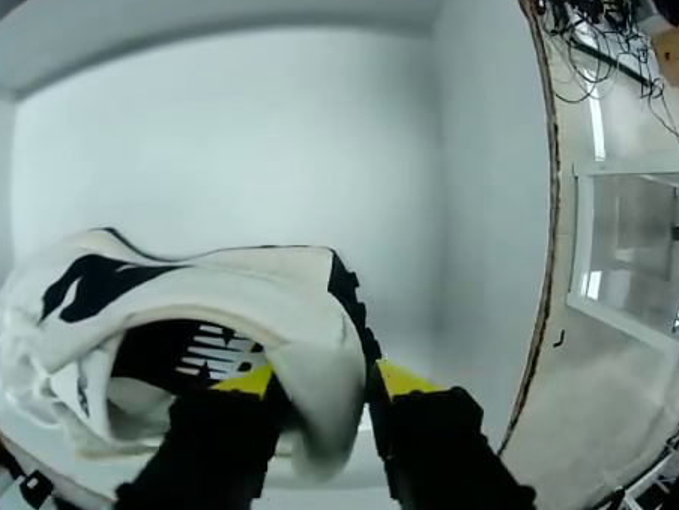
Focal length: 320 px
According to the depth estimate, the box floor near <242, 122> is 17.5 centimetres from the camera.
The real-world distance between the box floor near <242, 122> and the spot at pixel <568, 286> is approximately 136.3 centimetres.
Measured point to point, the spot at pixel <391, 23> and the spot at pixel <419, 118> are 7.1 centimetres apart.
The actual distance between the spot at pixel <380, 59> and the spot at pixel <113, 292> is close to 19.8 centimetres.
